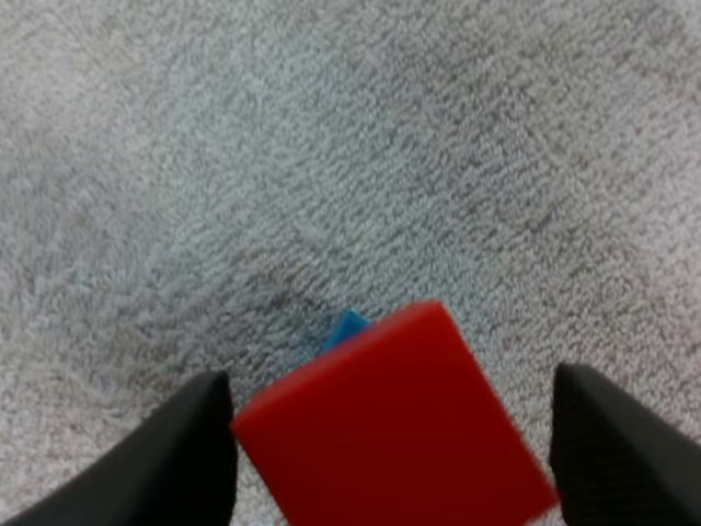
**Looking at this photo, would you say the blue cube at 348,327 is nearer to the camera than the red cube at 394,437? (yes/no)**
No

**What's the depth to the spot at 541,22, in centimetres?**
Roughly 18.9 centimetres

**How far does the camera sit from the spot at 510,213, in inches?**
Roughly 7.3 inches

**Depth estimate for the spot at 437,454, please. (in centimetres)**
Roughly 10.0 centimetres

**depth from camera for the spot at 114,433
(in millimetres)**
Roughly 180 millimetres

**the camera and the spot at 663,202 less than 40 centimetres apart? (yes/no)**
Yes

